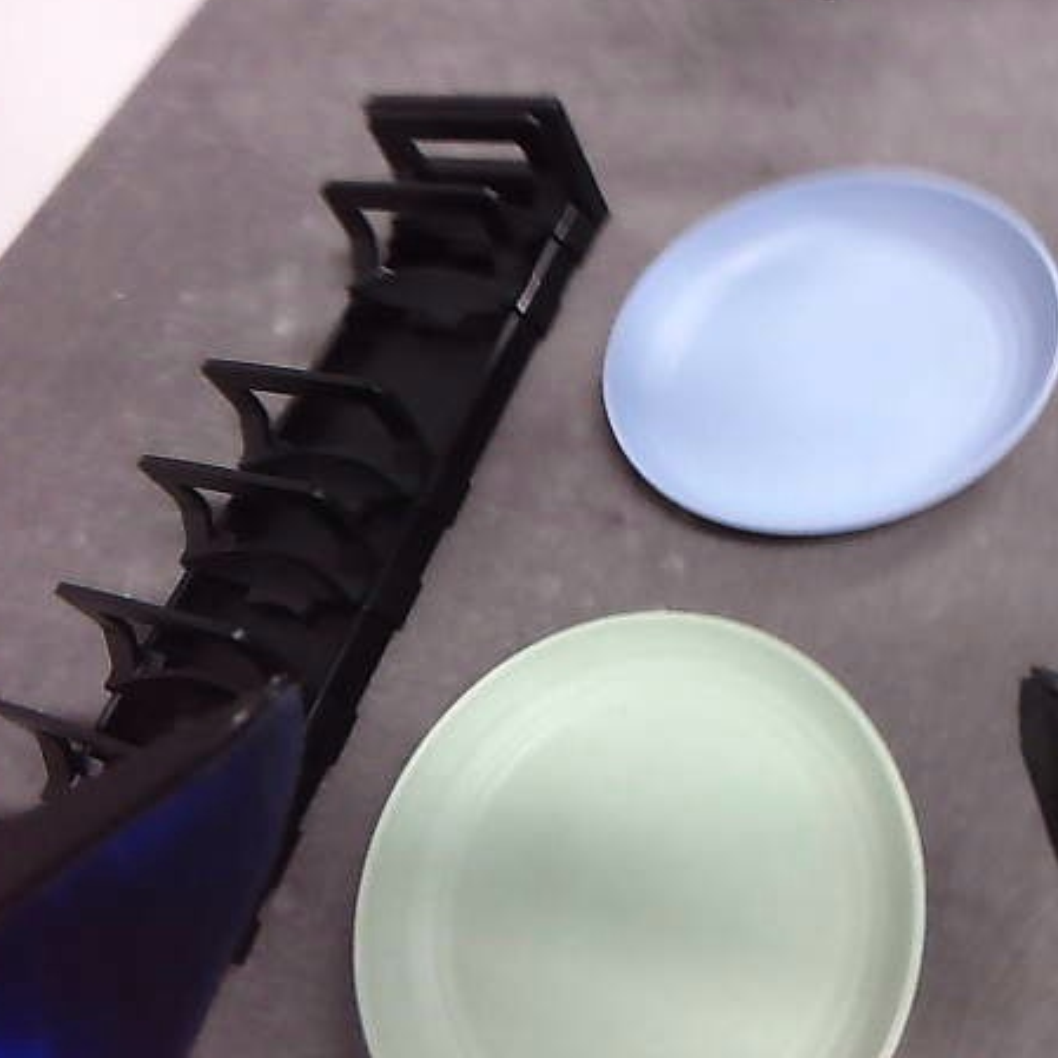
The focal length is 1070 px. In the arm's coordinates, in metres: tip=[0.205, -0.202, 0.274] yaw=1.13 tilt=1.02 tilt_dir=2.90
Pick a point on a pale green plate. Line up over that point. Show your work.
Pale green plate: pixel (649, 847)
Going straight down, the gripper lands at: (937, 1054)
Gap right in the image ≈ -0.091 m
Gap up in the image ≈ 0.071 m
Image right, in the arm's axes = (cos(yaw), sin(yaw)) = (cos(1.13), sin(1.13)) = (0.427, 0.904)
Image up, in the arm's axes = (-sin(yaw), cos(yaw)) = (-0.904, 0.427)
Move = gap right * image right + gap up * image up = -0.091 * (0.427, 0.904) + 0.071 * (-0.904, 0.427) = (-0.103, -0.052) m
Target = tip + move = (0.205, -0.202) + (-0.103, -0.052) = (0.102, -0.254) m
Distance to move = sqrt((-0.103)^2 + (-0.052)^2) = 0.115 m
Lined up before the move (within 0.02 m)? 0.115 >= 0.02, so no
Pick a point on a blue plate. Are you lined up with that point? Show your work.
Blue plate: pixel (842, 345)
Going straight down, the gripper lands at: (937, 1054)
Gap right in the image ≈ 0.006 m, ignoring height (the point only appears left of the landing spot because of the viewpoint)
Gap up in the image ≈ 0.286 m
Image right, in the arm's axes = (cos(yaw), sin(yaw)) = (cos(1.13), sin(1.13)) = (0.427, 0.904)
Image up, in the arm's axes = (-sin(yaw), cos(yaw)) = (-0.904, 0.427)
Move = gap right * image right + gap up * image up = 0.006 * (0.427, 0.904) + 0.286 * (-0.904, 0.427) = (-0.256, 0.128) m
Target = tip + move = (0.205, -0.202) + (-0.256, 0.128) = (-0.051, -0.074) m
Distance to move = sqrt((-0.256)^2 + 0.128^2) = 0.286 m
Lined up (within 0.02 m)? 0.286 >= 0.02, so no
